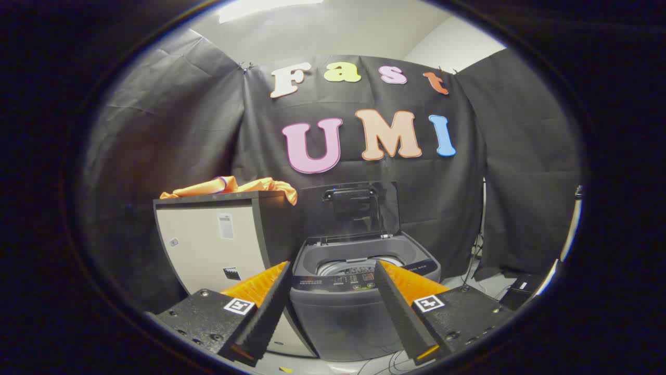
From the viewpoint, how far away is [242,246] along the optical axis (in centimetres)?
30.0

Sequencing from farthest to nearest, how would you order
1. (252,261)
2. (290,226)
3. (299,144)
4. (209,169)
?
(299,144) > (209,169) > (290,226) > (252,261)

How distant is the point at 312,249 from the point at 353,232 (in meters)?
0.17

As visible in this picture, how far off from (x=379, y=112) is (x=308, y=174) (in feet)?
1.76

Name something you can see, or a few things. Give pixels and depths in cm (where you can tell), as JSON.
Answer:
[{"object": "white cabinet", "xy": [213, 245], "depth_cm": 29.6}, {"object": "pale floor", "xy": [484, 284]}, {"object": "orange garment", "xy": [232, 186], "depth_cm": 33.1}, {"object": "small grey top-loading washing machine", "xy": [358, 291]}]

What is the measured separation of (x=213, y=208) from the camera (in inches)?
11.31

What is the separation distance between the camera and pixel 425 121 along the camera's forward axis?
2.675 feet

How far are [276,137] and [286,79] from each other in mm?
477

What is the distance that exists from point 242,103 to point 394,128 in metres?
0.91

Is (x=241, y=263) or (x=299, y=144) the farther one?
(x=299, y=144)

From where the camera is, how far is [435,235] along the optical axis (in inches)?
33.02

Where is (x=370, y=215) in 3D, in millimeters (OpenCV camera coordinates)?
(116, 85, 593)

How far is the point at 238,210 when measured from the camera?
0.955 feet

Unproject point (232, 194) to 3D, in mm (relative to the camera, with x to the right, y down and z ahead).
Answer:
(-197, 0, 279)

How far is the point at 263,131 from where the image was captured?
802mm

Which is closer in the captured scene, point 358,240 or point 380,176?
point 358,240

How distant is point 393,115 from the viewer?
2.651 ft

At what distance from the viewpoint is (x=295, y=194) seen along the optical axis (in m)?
0.52
